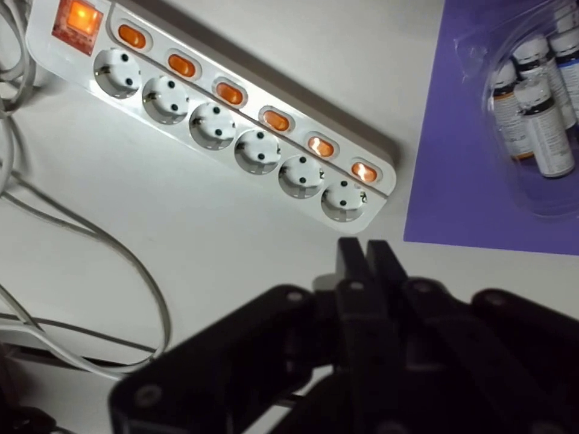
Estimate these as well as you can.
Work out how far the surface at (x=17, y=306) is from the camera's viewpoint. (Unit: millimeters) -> about 525 mm
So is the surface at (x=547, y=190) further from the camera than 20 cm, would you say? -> yes
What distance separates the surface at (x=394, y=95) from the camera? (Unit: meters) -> about 0.374 m
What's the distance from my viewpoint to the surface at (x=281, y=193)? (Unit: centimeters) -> about 38.7 cm
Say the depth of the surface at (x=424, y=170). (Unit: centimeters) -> about 40.3 cm
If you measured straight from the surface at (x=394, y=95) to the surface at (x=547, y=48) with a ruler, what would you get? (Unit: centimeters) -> about 11.4 cm
